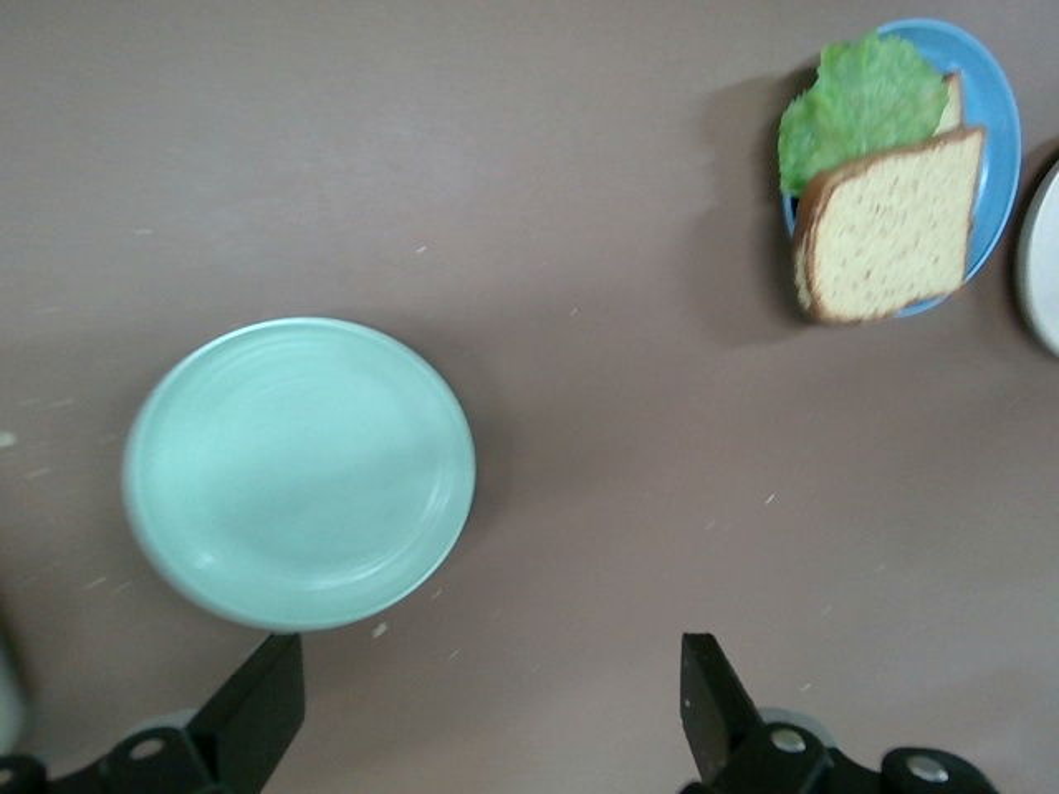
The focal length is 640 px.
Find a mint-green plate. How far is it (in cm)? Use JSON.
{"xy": [300, 459], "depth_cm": 40.4}
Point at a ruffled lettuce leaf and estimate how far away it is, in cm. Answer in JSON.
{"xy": [877, 98], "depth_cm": 40.7}
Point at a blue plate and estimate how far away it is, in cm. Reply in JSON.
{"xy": [947, 45], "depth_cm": 44.6}
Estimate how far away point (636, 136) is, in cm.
42.2
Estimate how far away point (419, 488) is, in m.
0.42
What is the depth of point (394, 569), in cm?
42.9
